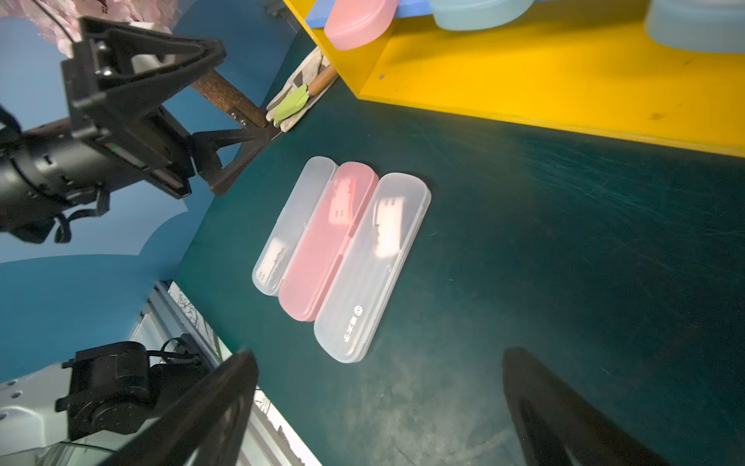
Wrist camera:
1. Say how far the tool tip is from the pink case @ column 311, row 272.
My estimate: 11.0 inches.
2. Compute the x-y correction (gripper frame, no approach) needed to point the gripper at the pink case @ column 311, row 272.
Shift 3.4 inches left and 5.3 inches down.
